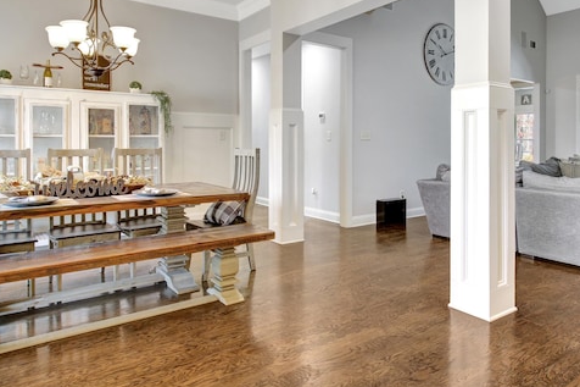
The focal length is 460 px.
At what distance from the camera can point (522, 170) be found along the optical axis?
4.27 metres

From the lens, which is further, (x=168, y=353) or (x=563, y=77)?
(x=563, y=77)

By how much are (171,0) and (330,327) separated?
14.2 ft

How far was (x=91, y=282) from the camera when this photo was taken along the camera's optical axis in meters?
3.35

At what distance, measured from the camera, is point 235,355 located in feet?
7.17

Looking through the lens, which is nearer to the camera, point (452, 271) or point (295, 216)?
point (452, 271)

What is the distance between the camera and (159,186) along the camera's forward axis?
368 cm

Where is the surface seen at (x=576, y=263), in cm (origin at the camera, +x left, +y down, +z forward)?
(-226, 55, 351)

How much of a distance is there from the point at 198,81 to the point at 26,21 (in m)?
1.85

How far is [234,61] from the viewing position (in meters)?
5.92

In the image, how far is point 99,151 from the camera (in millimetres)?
3889

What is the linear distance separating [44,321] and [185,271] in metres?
0.85

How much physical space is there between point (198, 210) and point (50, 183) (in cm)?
303

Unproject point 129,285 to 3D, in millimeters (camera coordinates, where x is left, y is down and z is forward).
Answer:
(1013, 577, 2980)

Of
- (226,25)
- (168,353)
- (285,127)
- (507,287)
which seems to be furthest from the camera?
(226,25)

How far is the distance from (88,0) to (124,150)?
2.15 metres

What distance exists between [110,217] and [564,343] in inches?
146

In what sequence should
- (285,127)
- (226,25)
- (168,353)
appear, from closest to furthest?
(168,353), (285,127), (226,25)

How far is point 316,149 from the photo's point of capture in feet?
19.5

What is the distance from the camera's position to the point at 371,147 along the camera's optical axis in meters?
5.61

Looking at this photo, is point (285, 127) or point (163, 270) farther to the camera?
point (285, 127)

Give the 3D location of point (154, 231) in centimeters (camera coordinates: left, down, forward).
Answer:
(102, 28, 351)

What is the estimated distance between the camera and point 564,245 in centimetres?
358
